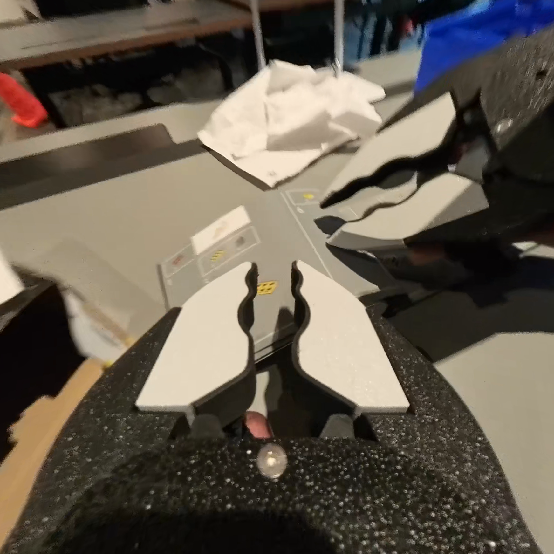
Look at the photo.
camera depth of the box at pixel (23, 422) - 16.1 centimeters.
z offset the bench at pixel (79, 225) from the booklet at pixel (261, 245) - 8.7 centimeters.
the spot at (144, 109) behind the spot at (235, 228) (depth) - 177.3 centimeters.
